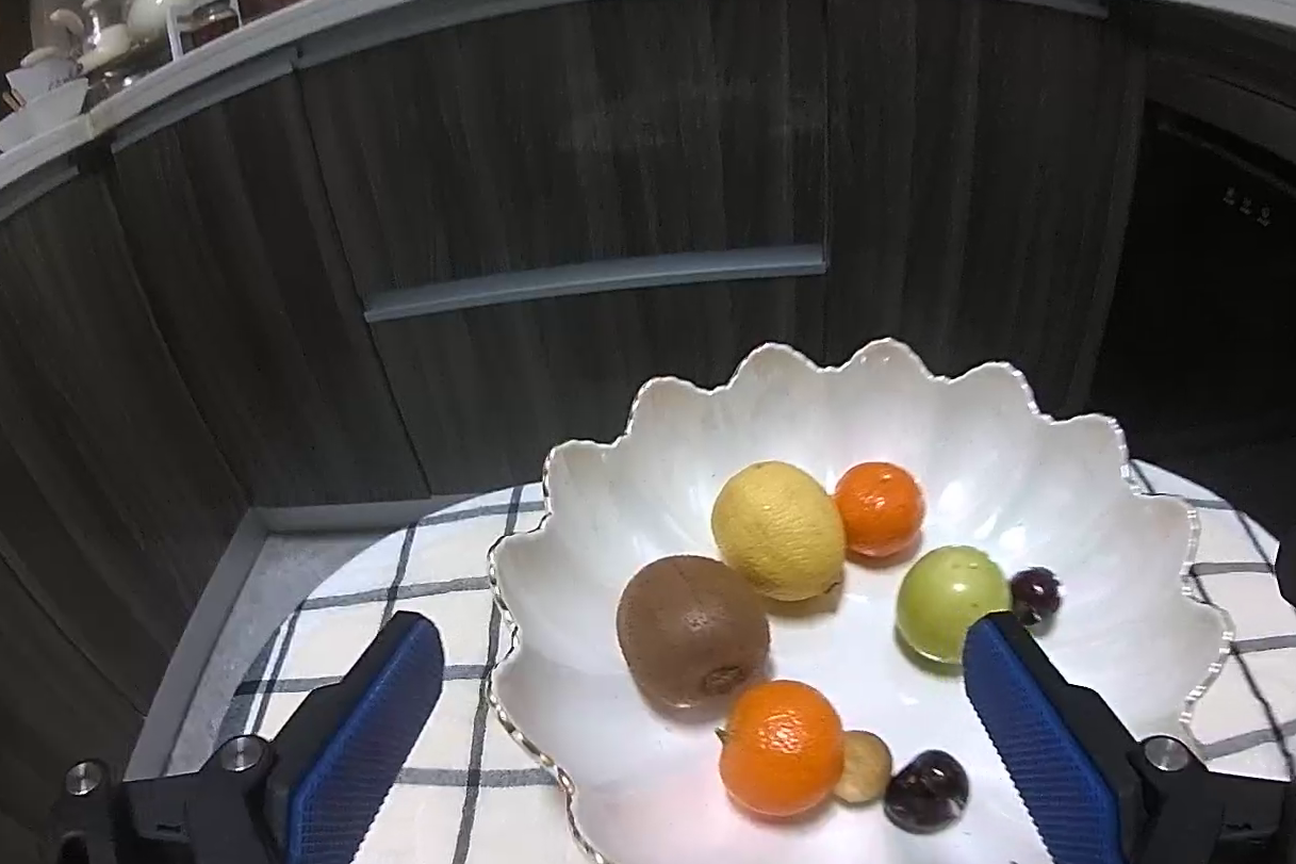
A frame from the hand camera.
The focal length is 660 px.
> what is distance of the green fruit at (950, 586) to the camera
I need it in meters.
0.237 meters or so.
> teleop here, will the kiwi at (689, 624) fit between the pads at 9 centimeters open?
Yes
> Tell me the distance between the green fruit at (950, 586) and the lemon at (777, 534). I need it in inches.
About 2.9 inches, straight-line.
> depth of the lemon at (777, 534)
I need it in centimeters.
Approximately 26.1 centimeters.
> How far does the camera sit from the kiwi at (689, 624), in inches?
That's 9.0 inches.
